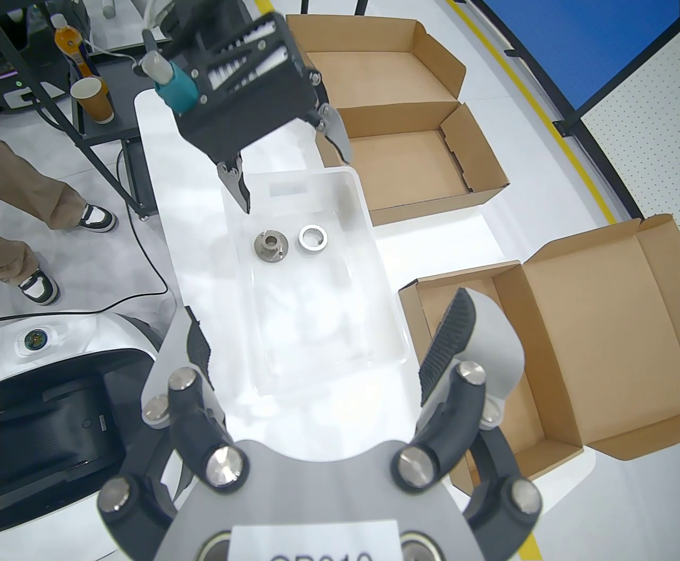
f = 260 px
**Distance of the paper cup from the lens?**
23.1 inches, roughly.

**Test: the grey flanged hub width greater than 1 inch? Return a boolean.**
true

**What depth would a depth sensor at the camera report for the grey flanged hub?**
About 16.2 inches from the camera.

